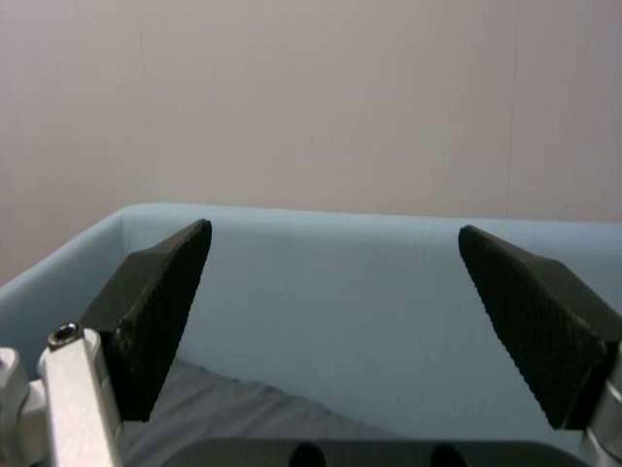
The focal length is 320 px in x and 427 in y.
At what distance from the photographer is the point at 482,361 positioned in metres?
0.657

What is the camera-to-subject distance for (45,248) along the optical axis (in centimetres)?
139.7

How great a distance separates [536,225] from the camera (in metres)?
0.641

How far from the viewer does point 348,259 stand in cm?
75.6

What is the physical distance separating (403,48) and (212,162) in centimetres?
62.1

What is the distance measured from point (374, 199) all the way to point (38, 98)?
1420mm

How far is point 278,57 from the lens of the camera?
2.889 ft

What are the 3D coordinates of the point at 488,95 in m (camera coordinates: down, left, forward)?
(-0.237, -0.409, 0.713)

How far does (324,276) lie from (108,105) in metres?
0.972

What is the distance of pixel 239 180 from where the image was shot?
3.233 feet

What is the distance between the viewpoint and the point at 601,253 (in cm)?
57.1

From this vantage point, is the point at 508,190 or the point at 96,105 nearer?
the point at 508,190

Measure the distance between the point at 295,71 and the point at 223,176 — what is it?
0.340 meters

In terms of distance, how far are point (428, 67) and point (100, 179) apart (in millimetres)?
1211

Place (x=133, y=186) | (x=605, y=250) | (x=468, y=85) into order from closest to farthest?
(x=605, y=250) → (x=468, y=85) → (x=133, y=186)

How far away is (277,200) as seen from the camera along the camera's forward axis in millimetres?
946

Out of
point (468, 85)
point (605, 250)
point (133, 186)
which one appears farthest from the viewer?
point (133, 186)

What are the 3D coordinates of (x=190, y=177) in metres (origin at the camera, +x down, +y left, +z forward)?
(-0.144, 0.395, 1.059)

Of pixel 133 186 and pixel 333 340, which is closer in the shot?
pixel 333 340

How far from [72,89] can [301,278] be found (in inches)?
44.00

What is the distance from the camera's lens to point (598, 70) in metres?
0.635

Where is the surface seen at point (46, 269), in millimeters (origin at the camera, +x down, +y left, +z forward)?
(73, 742, 885)

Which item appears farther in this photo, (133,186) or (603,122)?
(133,186)
